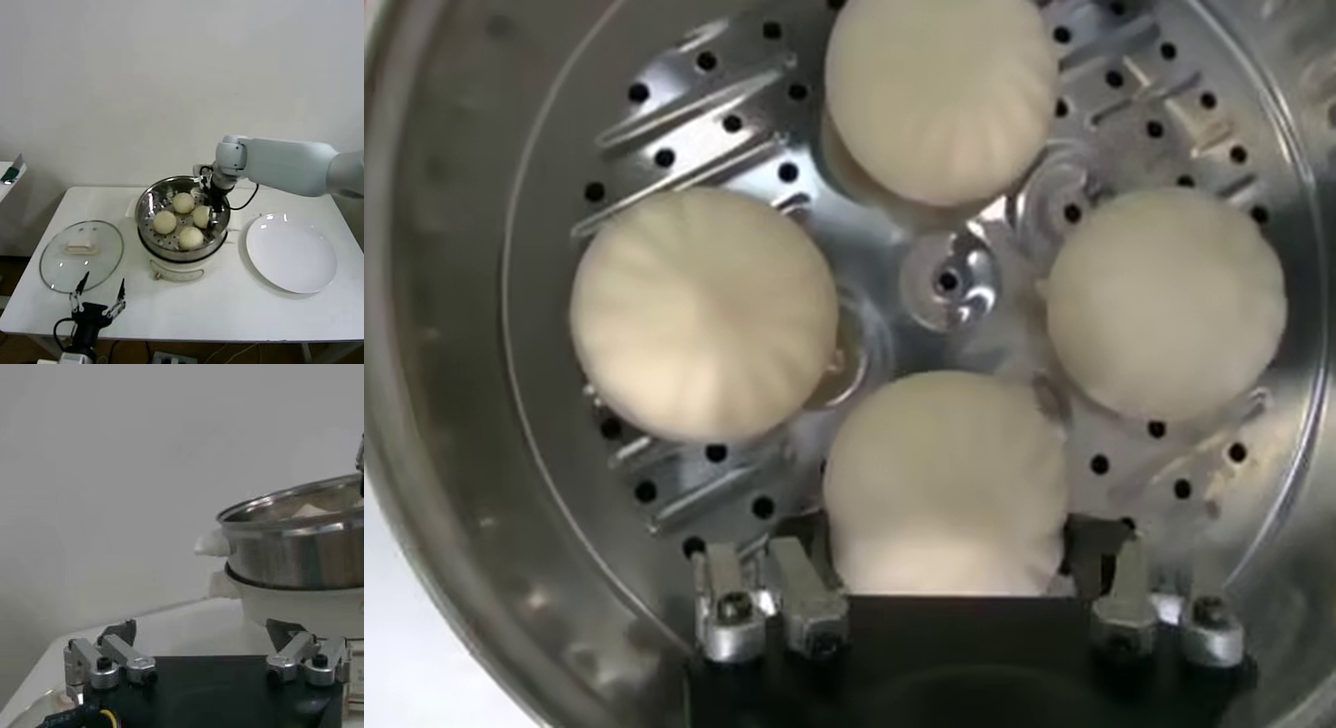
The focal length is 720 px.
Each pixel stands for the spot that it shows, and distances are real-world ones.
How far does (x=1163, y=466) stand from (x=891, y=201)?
0.13m

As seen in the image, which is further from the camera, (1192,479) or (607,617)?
(1192,479)

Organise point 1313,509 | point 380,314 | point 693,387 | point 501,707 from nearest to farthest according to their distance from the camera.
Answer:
point 380,314, point 693,387, point 1313,509, point 501,707

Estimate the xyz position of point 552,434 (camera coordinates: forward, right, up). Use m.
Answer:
(0.230, -0.091, -0.022)

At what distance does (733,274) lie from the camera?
199mm

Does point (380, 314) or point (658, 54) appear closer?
point (380, 314)

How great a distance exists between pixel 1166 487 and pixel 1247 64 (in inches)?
6.10

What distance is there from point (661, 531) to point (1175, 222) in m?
0.18

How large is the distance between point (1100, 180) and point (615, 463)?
7.40 inches

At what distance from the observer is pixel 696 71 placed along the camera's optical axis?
245mm

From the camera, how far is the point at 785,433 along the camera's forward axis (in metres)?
0.24

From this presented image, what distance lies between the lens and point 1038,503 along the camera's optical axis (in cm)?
21.9

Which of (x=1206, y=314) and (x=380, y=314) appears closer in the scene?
(x=380, y=314)

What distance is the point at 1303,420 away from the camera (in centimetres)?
23.8

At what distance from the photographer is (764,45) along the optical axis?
0.25m

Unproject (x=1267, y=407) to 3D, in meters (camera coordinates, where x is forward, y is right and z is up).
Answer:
(0.239, 0.146, -0.015)

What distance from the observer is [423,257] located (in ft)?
0.63

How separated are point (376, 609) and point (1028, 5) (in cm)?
39.3

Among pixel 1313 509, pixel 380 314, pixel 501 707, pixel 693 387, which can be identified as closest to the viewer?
pixel 380 314

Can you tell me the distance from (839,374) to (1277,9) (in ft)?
0.63

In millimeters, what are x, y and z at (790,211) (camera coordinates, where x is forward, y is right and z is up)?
(243, -19, 51)

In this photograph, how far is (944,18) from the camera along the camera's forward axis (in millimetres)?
211

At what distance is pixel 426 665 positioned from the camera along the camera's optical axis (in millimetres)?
365
